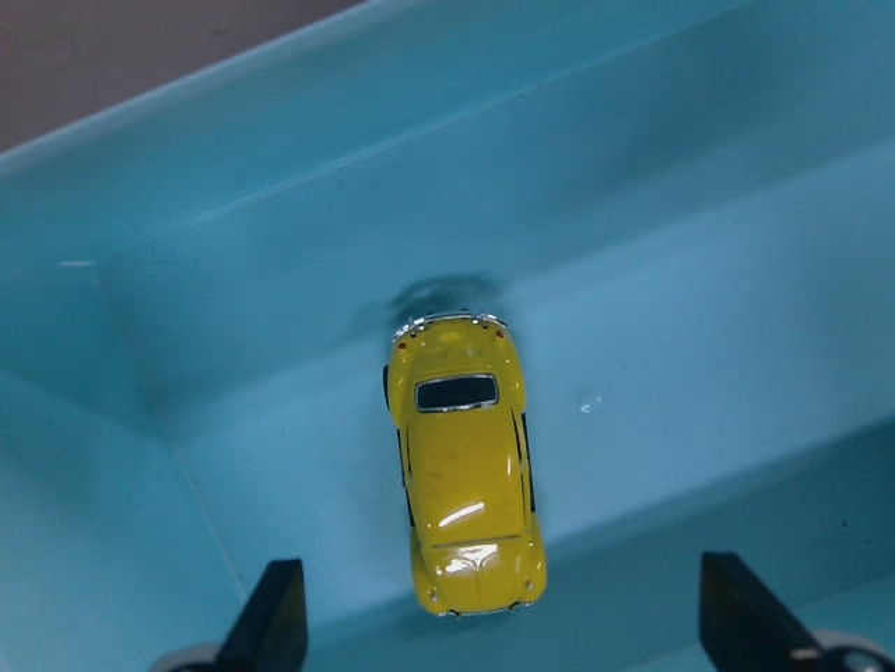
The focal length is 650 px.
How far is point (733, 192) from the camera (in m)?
0.23
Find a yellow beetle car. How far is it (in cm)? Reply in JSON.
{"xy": [452, 377], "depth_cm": 20.5}
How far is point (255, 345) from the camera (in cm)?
23.4
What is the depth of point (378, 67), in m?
0.15
